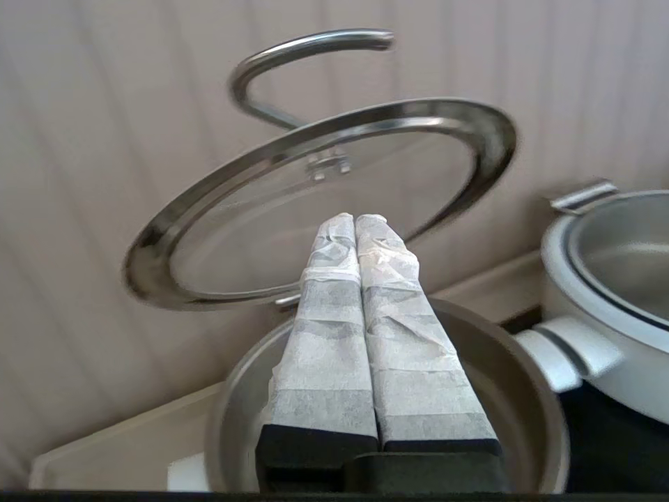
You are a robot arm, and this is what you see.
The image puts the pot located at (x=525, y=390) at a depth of eighteen inches.
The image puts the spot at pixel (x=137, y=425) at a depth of twenty-two inches.
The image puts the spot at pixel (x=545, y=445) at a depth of sixteen inches.
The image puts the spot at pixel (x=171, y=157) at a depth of eighteen inches.
